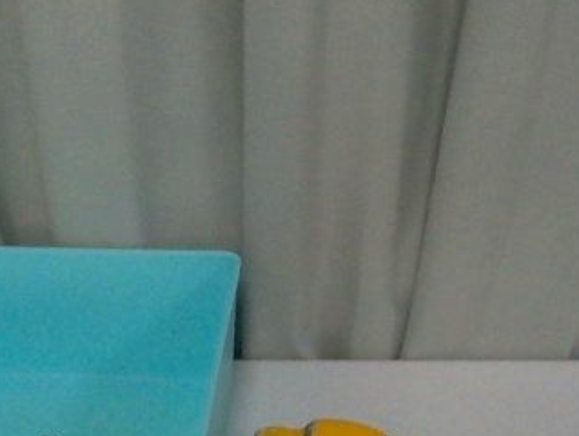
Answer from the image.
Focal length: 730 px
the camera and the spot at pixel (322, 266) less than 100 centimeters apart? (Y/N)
Y.
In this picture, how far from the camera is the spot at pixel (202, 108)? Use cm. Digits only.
45.4
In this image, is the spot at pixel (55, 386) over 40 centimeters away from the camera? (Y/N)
Y.
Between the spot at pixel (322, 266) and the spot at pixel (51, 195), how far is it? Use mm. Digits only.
186
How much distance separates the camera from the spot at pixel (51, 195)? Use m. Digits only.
0.476
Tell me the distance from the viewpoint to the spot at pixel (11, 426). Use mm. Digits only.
468
